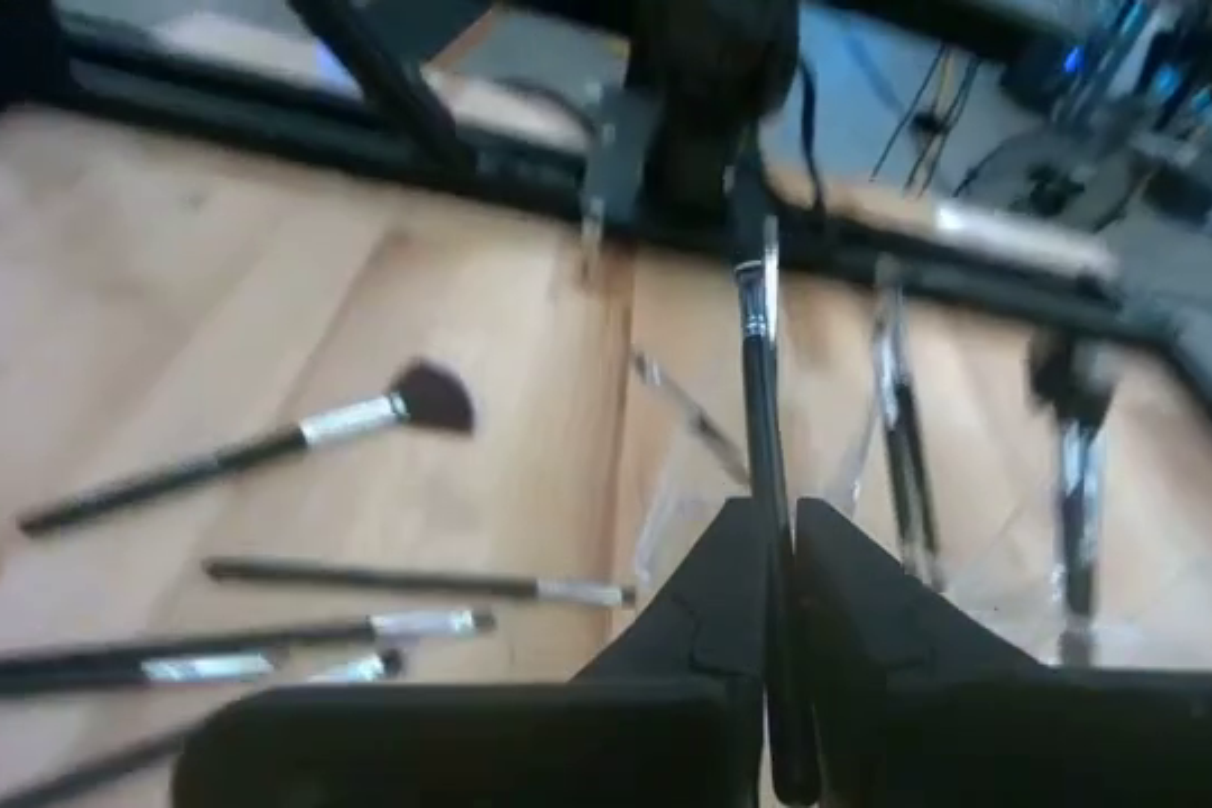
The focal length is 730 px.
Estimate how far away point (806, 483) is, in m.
0.338
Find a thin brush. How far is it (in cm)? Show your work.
Position in the image: (245, 571)
Edge pixels: (202, 566), (634, 596)
Span in the image = √((634 − 202)² + (596 − 566)²) = 433 px
Real span ≈ 14.2 cm
Distance from the camera = focal length × real span ÷ span in the image = 730 × 14.2 ÷ 433 = 23.9 cm
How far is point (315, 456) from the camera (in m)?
0.276
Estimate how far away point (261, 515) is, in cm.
25.2
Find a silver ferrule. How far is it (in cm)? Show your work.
Position in the image: (375, 414)
Edge pixels: (304, 435), (405, 405)
Span in the image = √((405 − 304)² + (435 − 405)²) = 105 px
Real span ≈ 3.9 cm
Distance from the camera = focal length × real span ÷ span in the image = 730 × 3.9 ÷ 105 = 27.1 cm
